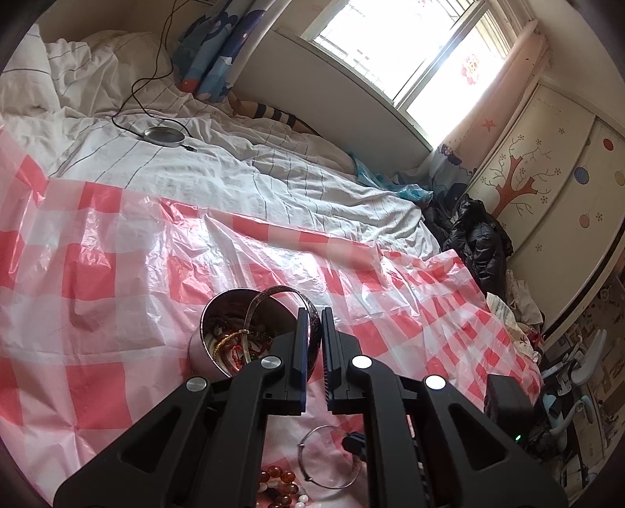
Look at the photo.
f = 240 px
[request] Which one is farther, camera-wise: the glossy checked plastic sheet near x=129, y=250 or the point at x=241, y=185? Reply in plain English.
[reply] Between the glossy checked plastic sheet near x=129, y=250 and the point at x=241, y=185, the object deeper in the scene is the point at x=241, y=185.
[request] the depth at the tin near x=219, y=324 in cm? Reply in plain English.
[reply] The range from the camera to the tin near x=219, y=324 is 19.3 cm.
[request] Which is at a greater distance from the camera, the point at x=448, y=229 or the point at x=164, y=337? Reply in plain English.
[reply] Ranking the point at x=448, y=229 and the point at x=164, y=337 by depth, the farther comes out as the point at x=448, y=229.
